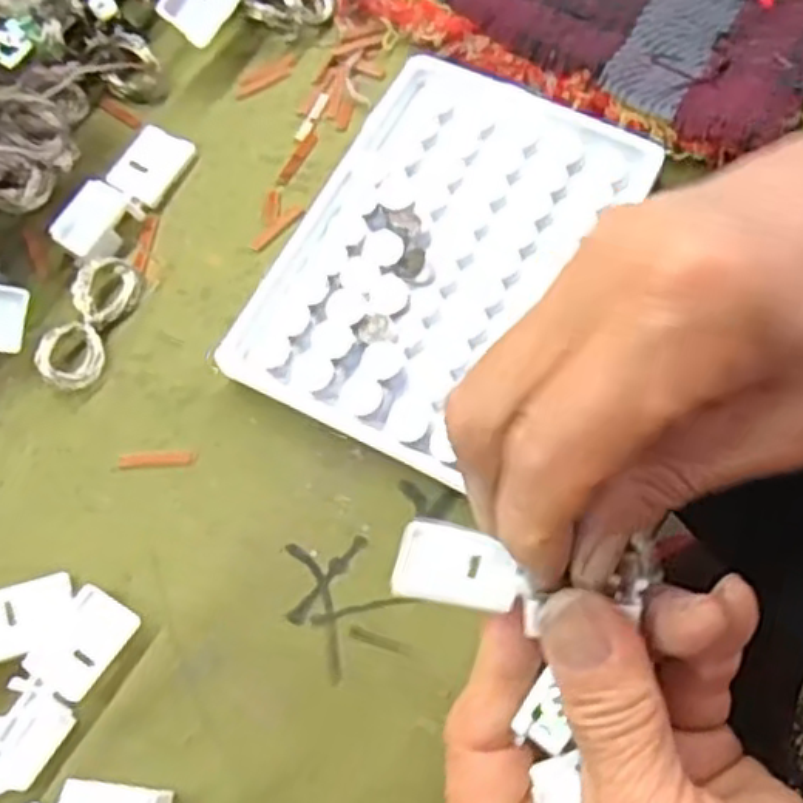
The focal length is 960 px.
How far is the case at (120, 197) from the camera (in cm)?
32.1
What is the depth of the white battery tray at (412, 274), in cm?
30.2
